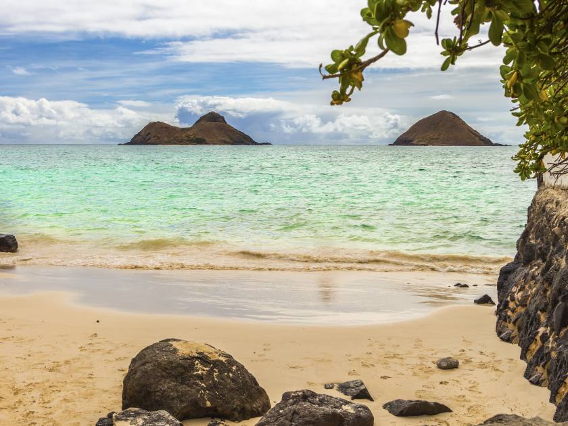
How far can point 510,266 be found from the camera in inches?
295

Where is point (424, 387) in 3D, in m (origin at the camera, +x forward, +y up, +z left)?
(5.80, -1.80, -1.45)

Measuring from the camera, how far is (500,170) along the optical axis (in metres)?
52.3

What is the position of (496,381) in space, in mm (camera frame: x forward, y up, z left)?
(5852, -1747, -2211)

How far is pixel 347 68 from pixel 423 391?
4593 mm

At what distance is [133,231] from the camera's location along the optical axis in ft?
59.1

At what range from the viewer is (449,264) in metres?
14.1

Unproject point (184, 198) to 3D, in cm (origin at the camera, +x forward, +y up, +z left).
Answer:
(2686, 69, 476)

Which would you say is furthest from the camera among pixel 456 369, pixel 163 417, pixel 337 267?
pixel 337 267

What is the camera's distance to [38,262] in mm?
13695

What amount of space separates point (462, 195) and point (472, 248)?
13.5m

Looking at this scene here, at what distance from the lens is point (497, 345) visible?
694 centimetres

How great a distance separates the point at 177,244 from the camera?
641 inches

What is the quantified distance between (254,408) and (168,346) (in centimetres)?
97

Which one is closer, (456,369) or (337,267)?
(456,369)

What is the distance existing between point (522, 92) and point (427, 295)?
8.86m

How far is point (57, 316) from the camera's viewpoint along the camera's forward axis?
830 centimetres

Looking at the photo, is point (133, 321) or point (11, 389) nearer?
point (11, 389)

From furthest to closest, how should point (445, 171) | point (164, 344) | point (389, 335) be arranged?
point (445, 171) → point (389, 335) → point (164, 344)

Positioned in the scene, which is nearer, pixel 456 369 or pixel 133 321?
pixel 456 369

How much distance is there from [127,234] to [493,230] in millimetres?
11757

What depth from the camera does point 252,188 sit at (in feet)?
105

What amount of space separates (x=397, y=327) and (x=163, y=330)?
3.29m
